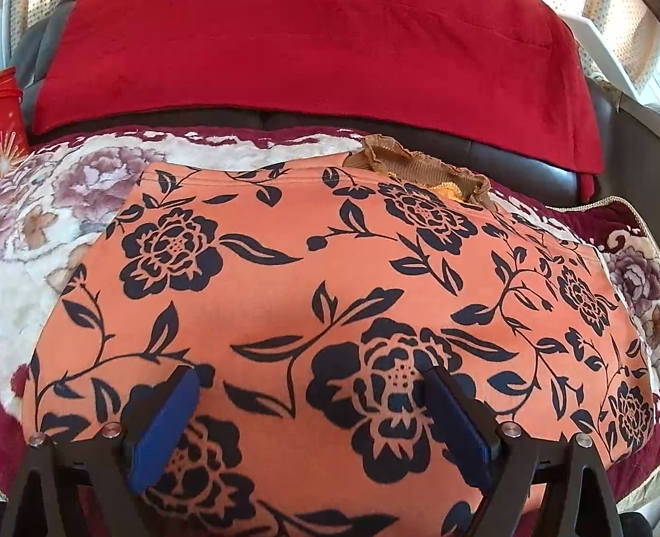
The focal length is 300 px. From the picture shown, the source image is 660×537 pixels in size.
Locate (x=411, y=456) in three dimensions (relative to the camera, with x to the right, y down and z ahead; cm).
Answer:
(3.4, 7.4, 9.7)

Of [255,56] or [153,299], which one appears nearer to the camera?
[153,299]

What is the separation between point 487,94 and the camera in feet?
1.295

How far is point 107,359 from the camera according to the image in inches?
4.28

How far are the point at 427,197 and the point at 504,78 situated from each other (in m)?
0.423

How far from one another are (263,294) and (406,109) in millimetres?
396

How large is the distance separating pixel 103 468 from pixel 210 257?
12.9 cm

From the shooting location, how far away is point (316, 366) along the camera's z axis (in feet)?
0.388

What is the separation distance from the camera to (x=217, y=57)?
0.357 meters

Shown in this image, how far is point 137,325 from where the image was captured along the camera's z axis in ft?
0.412

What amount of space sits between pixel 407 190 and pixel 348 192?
52mm

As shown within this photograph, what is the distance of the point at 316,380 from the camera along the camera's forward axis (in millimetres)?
114

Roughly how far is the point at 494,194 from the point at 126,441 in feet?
1.419

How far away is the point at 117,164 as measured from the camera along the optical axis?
0.250m

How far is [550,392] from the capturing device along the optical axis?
0.124 m

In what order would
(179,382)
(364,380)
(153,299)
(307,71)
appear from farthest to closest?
(307,71) > (153,299) > (364,380) > (179,382)

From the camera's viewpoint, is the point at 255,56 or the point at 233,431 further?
the point at 255,56

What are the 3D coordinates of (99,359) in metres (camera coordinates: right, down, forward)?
(-0.114, 0.043, 0.107)

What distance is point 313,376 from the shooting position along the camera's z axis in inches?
4.53

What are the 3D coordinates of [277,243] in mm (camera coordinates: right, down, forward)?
(-30, -14, 166)

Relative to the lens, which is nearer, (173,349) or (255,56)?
(173,349)

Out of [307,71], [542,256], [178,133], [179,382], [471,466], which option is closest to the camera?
[471,466]

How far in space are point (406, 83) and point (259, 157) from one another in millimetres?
278
